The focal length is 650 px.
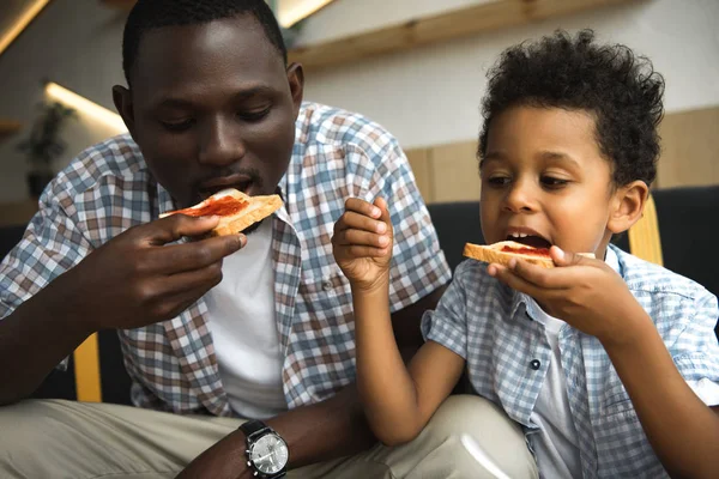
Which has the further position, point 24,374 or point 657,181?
point 657,181

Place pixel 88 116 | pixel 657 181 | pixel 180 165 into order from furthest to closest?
pixel 88 116 → pixel 657 181 → pixel 180 165

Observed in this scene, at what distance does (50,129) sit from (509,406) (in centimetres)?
570

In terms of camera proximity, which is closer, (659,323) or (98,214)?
(659,323)

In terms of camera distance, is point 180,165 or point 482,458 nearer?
point 482,458

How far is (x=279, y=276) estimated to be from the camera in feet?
5.27

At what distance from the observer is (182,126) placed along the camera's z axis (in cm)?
143

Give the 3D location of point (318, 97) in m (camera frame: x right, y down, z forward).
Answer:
(-0.26, -0.89, 4.10)

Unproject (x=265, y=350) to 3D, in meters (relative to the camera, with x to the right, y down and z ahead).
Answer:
(-0.24, 0.28, 1.65)

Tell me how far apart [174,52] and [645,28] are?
239cm

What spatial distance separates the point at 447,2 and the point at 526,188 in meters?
2.59

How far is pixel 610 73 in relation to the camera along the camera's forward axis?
135 cm

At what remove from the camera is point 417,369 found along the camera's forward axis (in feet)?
4.53

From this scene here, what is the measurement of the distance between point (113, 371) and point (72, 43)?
4.33 m

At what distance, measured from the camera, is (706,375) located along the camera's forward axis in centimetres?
118

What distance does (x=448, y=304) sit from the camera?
148 centimetres

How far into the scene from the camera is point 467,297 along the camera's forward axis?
1465 mm

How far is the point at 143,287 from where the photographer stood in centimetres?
117

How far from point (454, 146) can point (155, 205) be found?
215 centimetres

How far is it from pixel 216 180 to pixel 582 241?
77 cm

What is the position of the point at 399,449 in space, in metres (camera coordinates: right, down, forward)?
(0.08, 0.43, 1.33)

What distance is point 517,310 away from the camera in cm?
140

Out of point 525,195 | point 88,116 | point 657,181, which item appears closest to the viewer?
point 525,195
